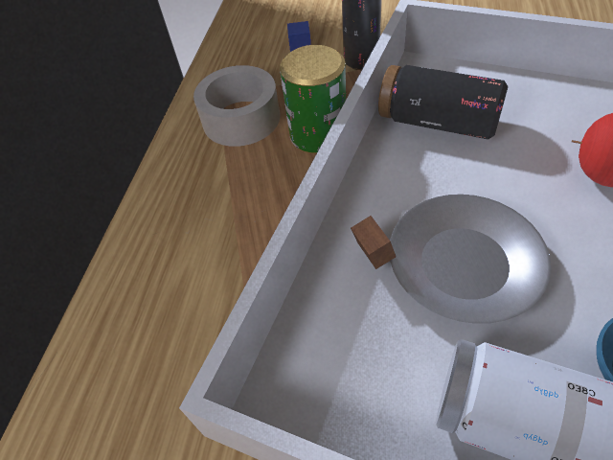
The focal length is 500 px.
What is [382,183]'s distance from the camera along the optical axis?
0.582 metres

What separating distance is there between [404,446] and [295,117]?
369 millimetres

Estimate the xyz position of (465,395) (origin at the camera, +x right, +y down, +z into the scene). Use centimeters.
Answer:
(11.4, 11.9, 35.9)

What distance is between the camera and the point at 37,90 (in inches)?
27.43

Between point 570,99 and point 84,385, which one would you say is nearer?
point 84,385

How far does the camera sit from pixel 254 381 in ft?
1.478

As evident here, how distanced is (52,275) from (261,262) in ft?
1.546

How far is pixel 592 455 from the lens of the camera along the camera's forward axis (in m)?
0.332

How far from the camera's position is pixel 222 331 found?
1.326 feet

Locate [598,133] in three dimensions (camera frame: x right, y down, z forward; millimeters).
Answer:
(300, -99, 512)

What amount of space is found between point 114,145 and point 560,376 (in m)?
0.797

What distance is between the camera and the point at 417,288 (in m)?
0.477

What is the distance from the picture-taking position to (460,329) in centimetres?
46.4

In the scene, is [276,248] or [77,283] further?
[77,283]

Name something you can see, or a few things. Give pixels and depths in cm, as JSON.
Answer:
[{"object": "jar", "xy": [442, 100], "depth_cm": 57.6}, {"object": "block", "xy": [374, 241], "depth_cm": 47.4}, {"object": "can", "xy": [312, 93], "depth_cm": 54.8}]

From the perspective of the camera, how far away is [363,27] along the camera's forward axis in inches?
26.16

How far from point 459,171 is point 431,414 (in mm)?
288

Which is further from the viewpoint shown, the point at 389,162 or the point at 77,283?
the point at 77,283
